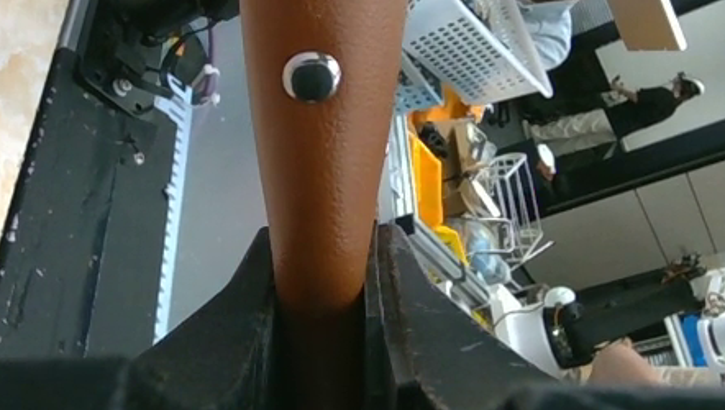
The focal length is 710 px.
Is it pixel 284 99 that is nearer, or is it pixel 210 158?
pixel 284 99

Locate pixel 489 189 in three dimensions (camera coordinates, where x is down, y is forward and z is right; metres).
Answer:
(-0.090, 3.793, 0.668)

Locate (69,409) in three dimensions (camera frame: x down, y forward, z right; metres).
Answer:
(0.009, 0.032, -0.013)

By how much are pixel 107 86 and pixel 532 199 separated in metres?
3.973

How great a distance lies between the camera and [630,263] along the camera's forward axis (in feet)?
13.869

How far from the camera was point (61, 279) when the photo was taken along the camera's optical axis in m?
0.414

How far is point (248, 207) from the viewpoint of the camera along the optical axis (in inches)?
24.63

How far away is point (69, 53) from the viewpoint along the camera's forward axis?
47.7 cm

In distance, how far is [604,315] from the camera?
111.1 centimetres

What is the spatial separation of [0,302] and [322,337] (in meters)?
0.330

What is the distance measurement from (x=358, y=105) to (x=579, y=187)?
14.200 ft

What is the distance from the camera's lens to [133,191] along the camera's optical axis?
0.491 meters

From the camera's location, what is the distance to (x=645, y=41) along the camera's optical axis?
1088 millimetres

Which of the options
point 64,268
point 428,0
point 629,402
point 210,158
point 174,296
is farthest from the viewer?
point 428,0

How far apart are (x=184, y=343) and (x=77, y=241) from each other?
0.381 m

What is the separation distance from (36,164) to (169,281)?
0.125 metres

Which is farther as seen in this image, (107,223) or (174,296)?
(174,296)

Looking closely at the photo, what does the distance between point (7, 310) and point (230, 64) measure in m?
0.361

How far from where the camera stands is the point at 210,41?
2.093 feet

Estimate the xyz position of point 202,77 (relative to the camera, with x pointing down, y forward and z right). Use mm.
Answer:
(-113, 615, -142)

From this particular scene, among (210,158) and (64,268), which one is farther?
(210,158)

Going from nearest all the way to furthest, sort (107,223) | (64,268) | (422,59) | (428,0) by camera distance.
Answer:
(64,268), (107,223), (428,0), (422,59)

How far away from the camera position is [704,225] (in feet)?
12.838
